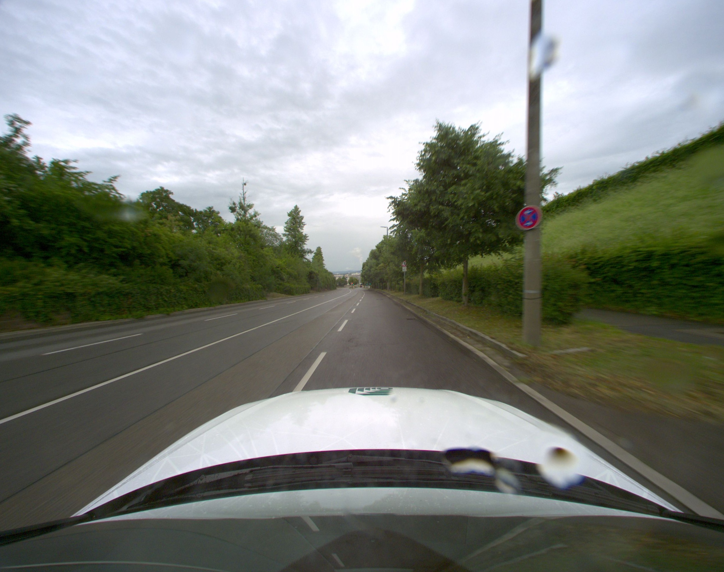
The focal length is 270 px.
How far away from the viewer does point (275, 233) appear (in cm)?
6608

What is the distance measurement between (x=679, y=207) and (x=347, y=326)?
1315 cm

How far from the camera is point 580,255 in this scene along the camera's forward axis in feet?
32.8

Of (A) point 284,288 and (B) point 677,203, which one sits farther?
(A) point 284,288

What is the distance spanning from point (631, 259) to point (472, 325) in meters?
5.01

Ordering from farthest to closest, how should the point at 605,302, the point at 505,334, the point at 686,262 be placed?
the point at 605,302, the point at 686,262, the point at 505,334

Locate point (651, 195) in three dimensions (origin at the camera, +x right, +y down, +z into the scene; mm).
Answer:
(14762, -4521, 14042)

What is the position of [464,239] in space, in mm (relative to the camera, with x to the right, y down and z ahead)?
(3911, -1783, 10898)

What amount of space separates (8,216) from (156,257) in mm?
5772

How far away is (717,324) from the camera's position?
5.49 meters

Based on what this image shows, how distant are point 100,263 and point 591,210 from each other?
26.8m

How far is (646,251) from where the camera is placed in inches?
301

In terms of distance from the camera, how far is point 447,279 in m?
15.0

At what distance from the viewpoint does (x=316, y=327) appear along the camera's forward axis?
999cm

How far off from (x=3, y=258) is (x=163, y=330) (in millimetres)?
5862

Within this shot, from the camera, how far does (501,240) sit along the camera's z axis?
9.54 m

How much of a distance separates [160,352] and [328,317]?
7505mm

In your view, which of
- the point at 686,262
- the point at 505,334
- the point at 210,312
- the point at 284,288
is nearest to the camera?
the point at 505,334

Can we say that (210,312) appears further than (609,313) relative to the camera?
Yes

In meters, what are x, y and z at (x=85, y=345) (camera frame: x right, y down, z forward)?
(-7.42, 1.59, 7.14)

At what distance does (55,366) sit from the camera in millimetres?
5357

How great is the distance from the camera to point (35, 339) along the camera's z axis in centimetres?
802

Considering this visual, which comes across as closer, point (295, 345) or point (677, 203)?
point (295, 345)
